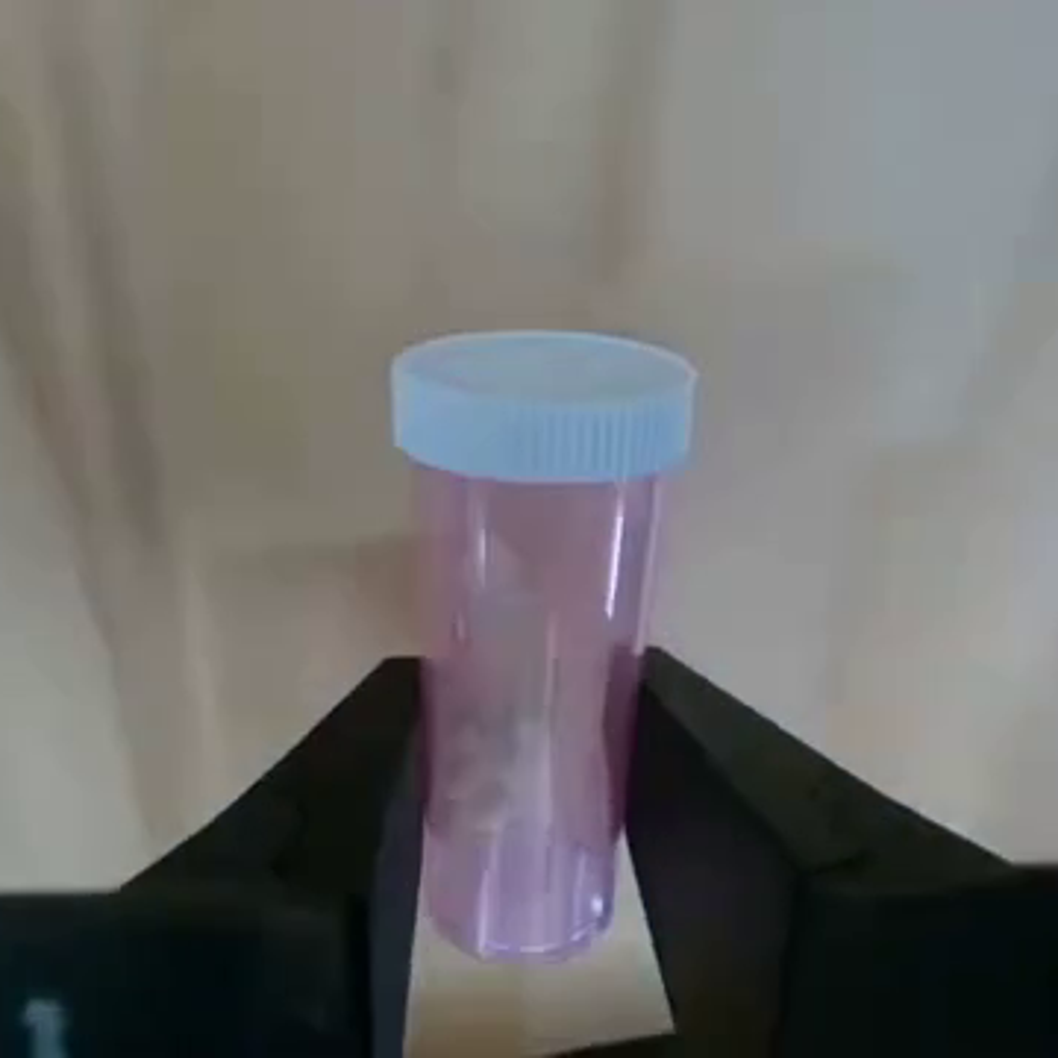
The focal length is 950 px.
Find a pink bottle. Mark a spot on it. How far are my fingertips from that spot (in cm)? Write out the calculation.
Where the fingertips would meet: pixel (508, 694), depth ≈ 10.9 cm
Pink bottle: pixel (542, 412), depth ≈ 8.0 cm
Forward = object depth - fingertip depth = 8.0 - 10.9 = -2.9 cm
Right of the fingertips ≈ 0.0 cm
Down from the fingertips ≈ -2.8 cm
Straight-line distance = √(forward² + right² + down²) = √((-2.9)² + 0.0² + (-2.8)²) = 4.0 cm
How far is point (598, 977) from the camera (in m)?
0.162
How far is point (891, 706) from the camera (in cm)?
14.7
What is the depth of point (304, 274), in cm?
10.3
